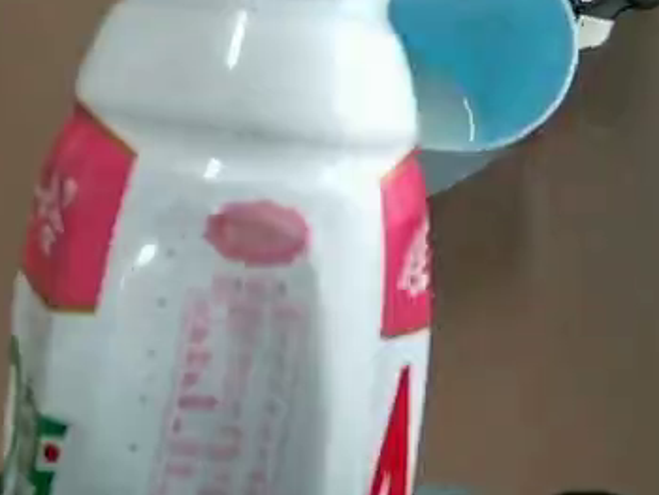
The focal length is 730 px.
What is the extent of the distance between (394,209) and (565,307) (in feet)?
0.710

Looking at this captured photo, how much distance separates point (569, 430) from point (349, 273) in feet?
0.722

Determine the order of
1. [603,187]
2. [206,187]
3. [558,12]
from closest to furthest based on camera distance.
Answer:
1. [206,187]
2. [558,12]
3. [603,187]

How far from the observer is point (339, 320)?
0.087 meters

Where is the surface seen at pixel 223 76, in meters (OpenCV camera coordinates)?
(-0.012, -0.020, 0.083)

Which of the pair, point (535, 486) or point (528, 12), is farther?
point (535, 486)

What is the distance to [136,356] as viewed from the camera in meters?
0.083

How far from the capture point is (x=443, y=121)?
0.294m

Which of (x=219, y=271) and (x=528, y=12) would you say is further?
(x=528, y=12)

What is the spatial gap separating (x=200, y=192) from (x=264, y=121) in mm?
11

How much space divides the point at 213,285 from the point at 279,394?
0.050 feet

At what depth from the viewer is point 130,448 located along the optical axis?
0.278 feet

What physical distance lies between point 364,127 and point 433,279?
8.11 inches

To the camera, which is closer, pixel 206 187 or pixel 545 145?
pixel 206 187

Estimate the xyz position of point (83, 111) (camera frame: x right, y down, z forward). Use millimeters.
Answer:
(-31, -17, 87)

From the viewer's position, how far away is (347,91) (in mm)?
87

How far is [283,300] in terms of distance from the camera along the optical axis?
0.279 feet

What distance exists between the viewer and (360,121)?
0.288ft

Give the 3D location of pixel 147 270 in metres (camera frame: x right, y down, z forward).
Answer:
(-0.021, 0.003, 0.082)

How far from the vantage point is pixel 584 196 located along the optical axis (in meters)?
0.301

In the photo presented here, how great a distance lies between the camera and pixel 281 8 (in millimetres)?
86

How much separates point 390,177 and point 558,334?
0.705 ft

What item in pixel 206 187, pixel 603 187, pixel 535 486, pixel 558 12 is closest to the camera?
pixel 206 187
